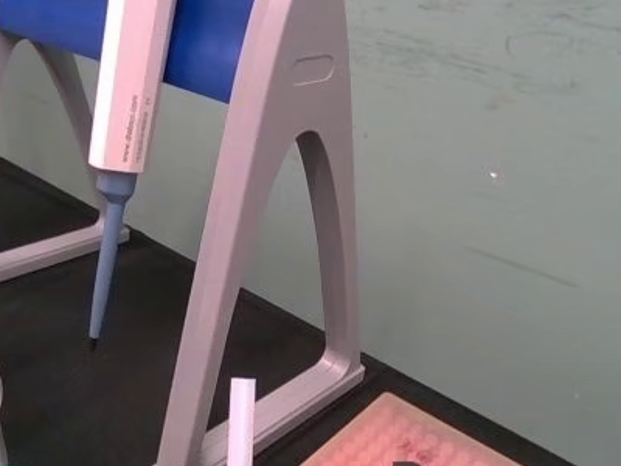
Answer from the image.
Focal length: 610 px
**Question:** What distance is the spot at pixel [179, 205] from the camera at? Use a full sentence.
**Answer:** The image puts the spot at pixel [179, 205] at a depth of 97 cm.

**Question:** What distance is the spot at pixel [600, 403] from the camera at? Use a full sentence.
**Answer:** The image puts the spot at pixel [600, 403] at a depth of 66 cm.

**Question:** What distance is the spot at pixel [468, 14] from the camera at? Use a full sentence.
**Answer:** The image puts the spot at pixel [468, 14] at a depth of 62 cm.

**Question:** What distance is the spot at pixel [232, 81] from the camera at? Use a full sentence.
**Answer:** The image puts the spot at pixel [232, 81] at a depth of 28 cm.

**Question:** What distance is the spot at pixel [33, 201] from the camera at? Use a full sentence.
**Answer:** The image puts the spot at pixel [33, 201] at a depth of 65 cm.

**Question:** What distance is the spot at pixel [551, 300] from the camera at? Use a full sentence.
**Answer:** The image puts the spot at pixel [551, 300] at a depth of 65 cm.

